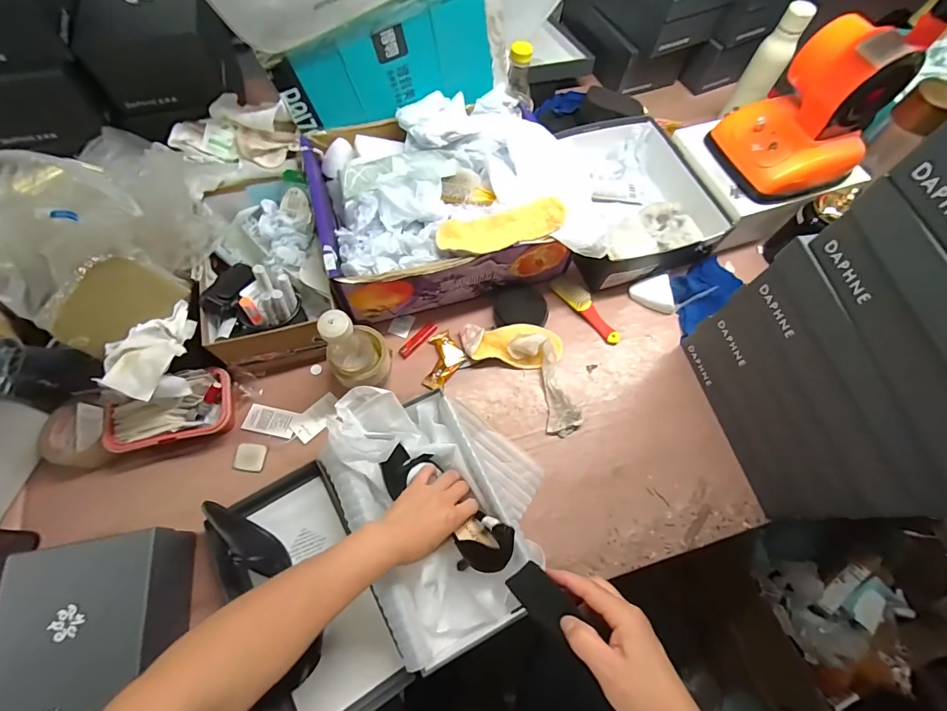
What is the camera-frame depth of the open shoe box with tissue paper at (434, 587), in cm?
52.7
